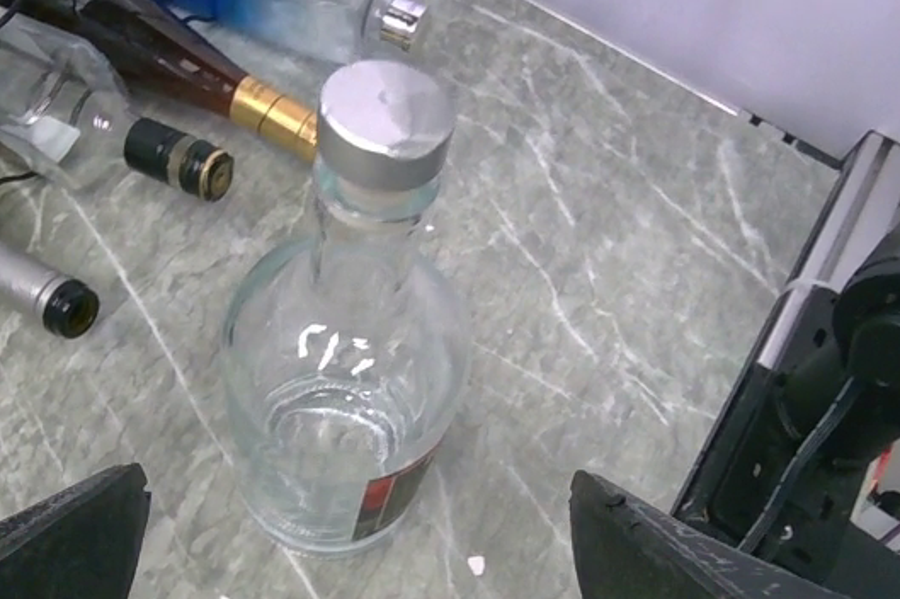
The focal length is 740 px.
Q: If the blue bottle located at <341, 24> and the slender amber wine bottle located at <164, 58> traded places, would the slender amber wine bottle located at <164, 58> end up to the right or left of the blue bottle located at <341, 24>?
A: Right.
Q: Measuring horizontal pixel position from the image's left edge, is the blue bottle located at <341, 24> nearer to that edge than the slender amber wine bottle located at <164, 58>?
A: No.
